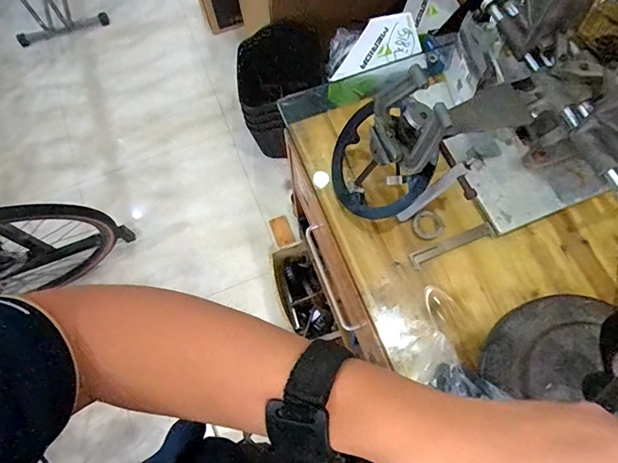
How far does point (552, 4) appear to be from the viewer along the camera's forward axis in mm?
558

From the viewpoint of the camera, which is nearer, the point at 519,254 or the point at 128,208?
the point at 519,254

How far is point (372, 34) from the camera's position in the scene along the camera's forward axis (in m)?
1.266

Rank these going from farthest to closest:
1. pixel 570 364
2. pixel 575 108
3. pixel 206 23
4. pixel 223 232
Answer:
pixel 206 23 > pixel 223 232 > pixel 575 108 > pixel 570 364

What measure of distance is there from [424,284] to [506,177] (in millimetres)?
225

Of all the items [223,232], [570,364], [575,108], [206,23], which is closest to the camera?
[570,364]

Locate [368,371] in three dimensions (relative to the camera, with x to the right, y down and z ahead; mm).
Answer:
(33, 77, 232)

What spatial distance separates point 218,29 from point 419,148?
5.622 ft

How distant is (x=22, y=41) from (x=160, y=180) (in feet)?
3.135

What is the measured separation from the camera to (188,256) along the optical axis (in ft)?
5.015

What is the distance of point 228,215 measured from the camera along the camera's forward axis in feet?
5.099

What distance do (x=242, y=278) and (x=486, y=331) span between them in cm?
101.4

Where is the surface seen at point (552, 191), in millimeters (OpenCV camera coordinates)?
(374, -61, 645)

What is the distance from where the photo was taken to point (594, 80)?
58.4 cm

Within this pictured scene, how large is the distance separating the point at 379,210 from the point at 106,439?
3.768 feet

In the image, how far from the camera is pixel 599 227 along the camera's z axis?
2.122ft

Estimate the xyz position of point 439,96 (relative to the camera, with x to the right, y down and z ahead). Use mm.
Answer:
(228, -235, 733)

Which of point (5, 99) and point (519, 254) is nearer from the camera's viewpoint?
point (519, 254)

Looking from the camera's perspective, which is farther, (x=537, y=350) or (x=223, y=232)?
(x=223, y=232)

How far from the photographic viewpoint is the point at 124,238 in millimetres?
1496

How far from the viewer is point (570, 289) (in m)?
0.610

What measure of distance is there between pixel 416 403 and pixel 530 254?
501mm

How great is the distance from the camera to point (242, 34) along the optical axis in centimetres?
184.3
